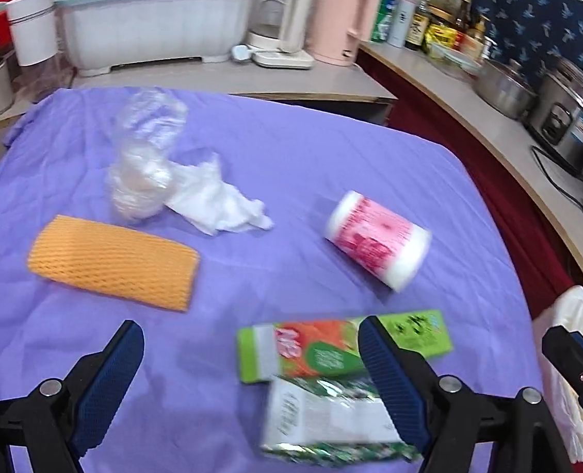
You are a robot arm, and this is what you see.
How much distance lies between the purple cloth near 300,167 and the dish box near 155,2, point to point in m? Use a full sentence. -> The dish box near 155,2 lies at a distance from the purple cloth near 300,167 of about 0.408 m.
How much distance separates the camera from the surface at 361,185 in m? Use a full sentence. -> The distance from the camera to the surface at 361,185 is 0.368 m.
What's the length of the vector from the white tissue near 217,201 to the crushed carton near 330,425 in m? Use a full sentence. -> The estimated distance from the crushed carton near 330,425 to the white tissue near 217,201 is 0.190 m.
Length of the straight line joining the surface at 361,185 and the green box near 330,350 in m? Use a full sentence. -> Taking depth into account, the surface at 361,185 and the green box near 330,350 are 0.222 m apart.
